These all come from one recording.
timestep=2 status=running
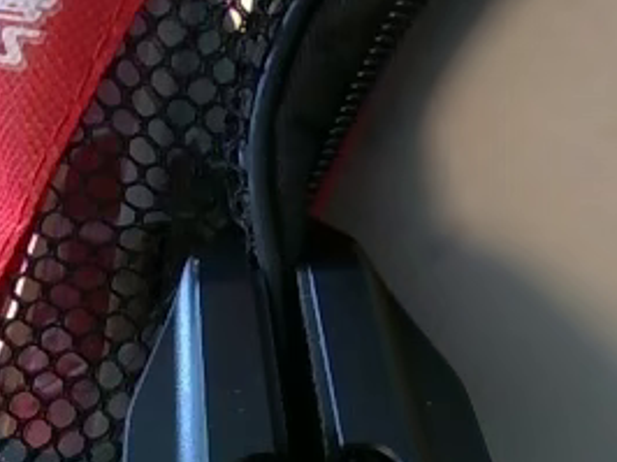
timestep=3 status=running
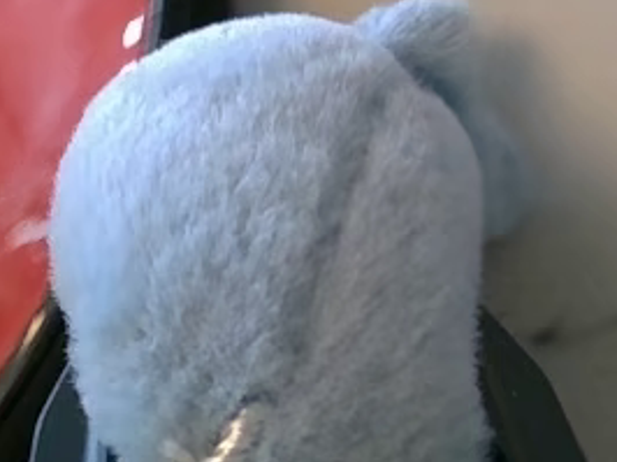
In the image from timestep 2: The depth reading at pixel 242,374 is 9 cm.
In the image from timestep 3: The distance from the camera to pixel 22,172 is 18 cm.
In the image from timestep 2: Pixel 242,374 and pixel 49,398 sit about 5 cm from each other.
